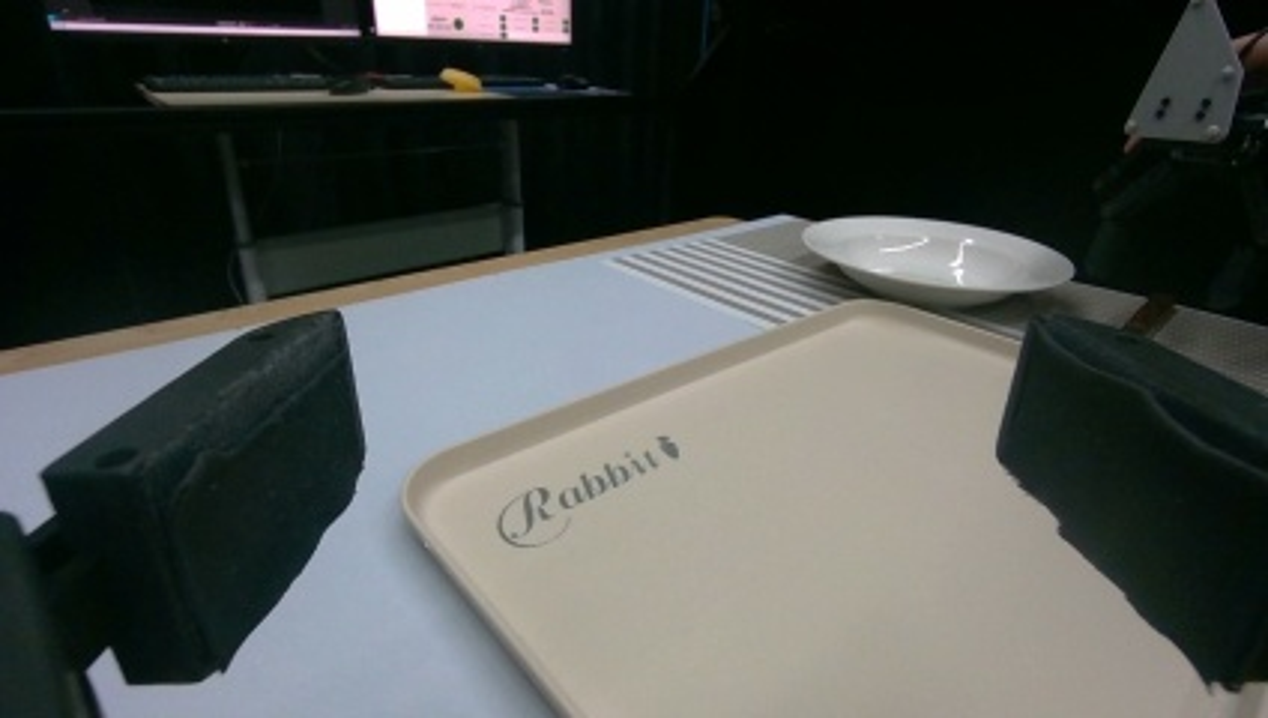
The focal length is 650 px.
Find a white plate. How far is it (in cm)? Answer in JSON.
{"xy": [931, 261], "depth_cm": 58.9}
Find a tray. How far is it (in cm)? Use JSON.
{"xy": [743, 542], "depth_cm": 26.0}
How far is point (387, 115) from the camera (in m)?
1.17
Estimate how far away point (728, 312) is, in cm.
49.8
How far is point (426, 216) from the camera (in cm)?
175.7
